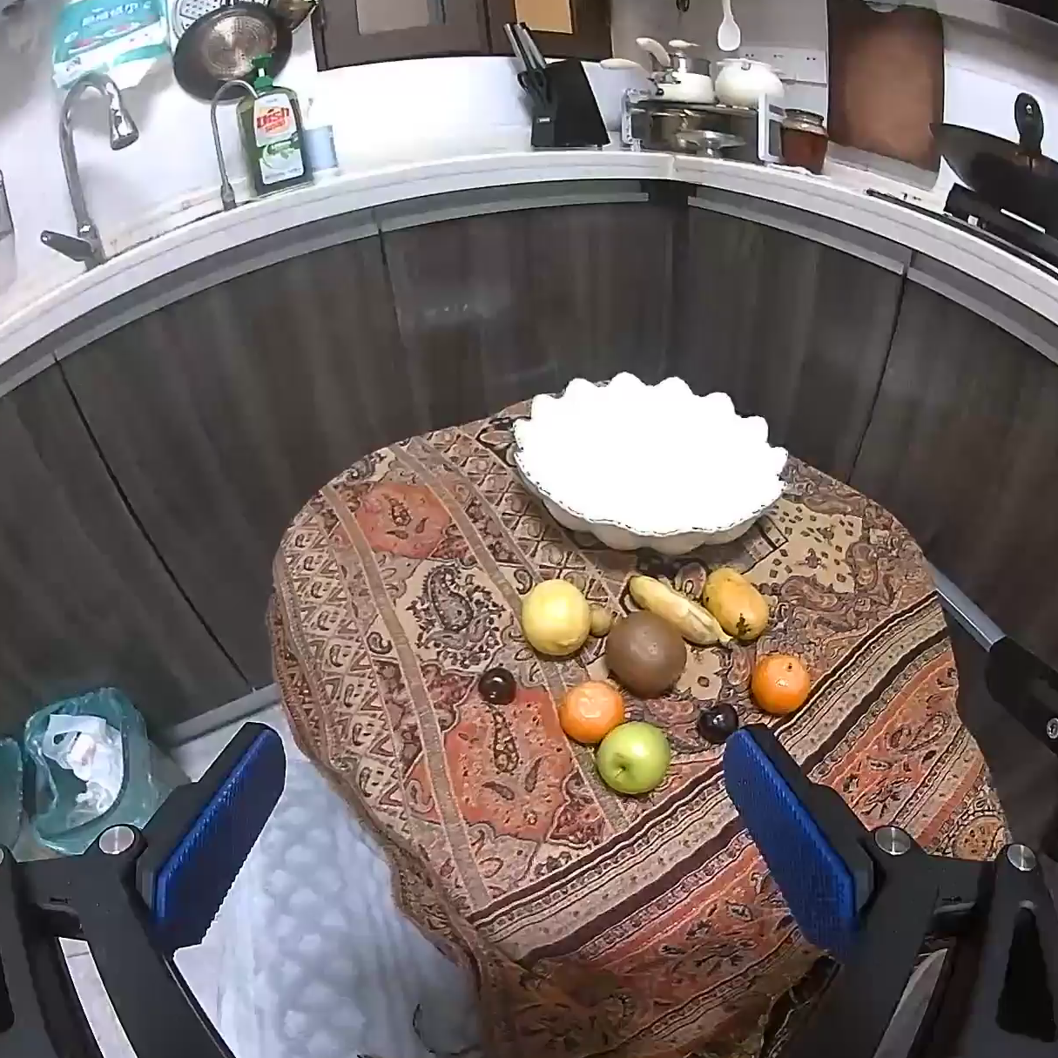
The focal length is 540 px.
I'd like the distance from the camera to the brown round fruit at (645, 654). Use inches. Digits only. -> 14.7
How much jaw opening does the yellow round fruit at (554, 616) require? Use inches. Digits only. -> 2.1
which is nearer, the banana or the green bag -> banana
Say which is more distant from the camera: the paisley cloth or the white counter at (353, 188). -> white counter
Distance from camera: which is greater, the green apple or the mango? -> mango
Compute the depth of the white scalloped bowl in camera coordinates. Use inches. Digits only. -> 23.1
